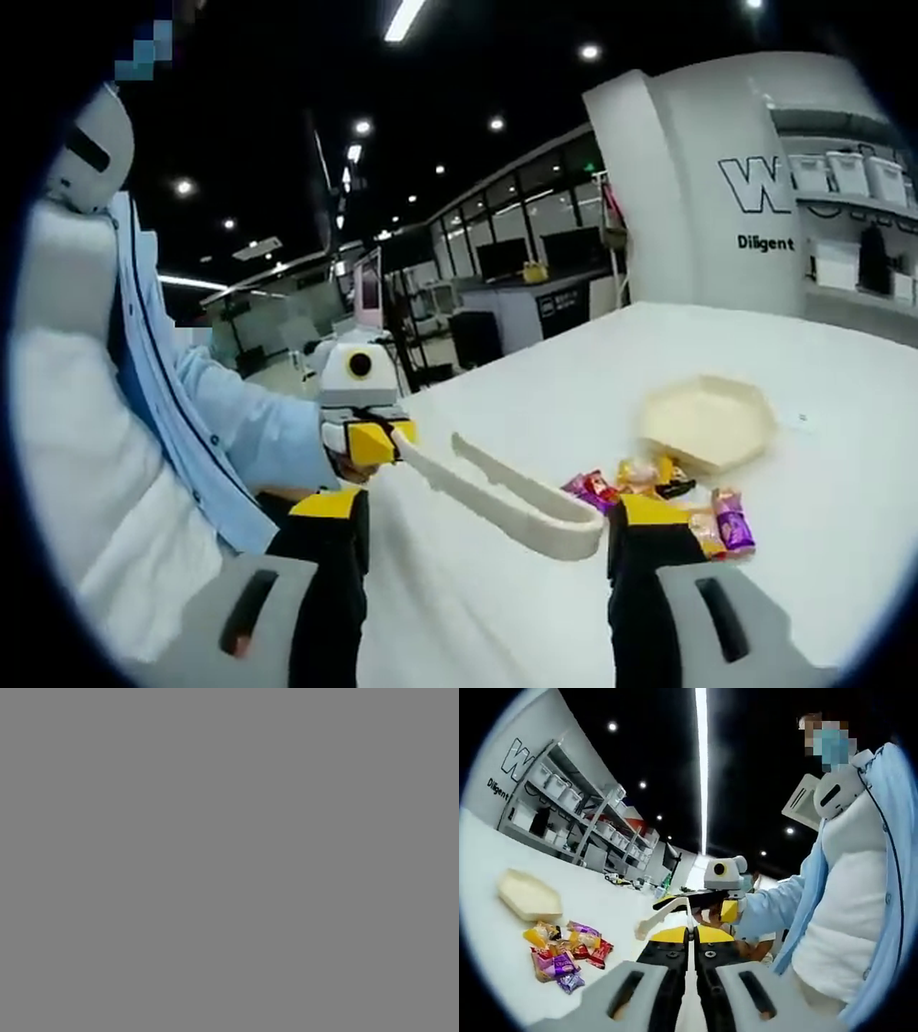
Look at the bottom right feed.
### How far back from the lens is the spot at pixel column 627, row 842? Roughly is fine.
358 centimeters or so.

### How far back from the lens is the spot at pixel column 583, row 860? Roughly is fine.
205 centimeters or so.

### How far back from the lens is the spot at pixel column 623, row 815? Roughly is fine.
393 centimeters or so.

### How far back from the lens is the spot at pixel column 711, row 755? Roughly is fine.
194 centimeters or so.

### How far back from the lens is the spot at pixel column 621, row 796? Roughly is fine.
269 centimeters or so.

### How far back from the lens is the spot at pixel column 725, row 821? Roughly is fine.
378 centimeters or so.

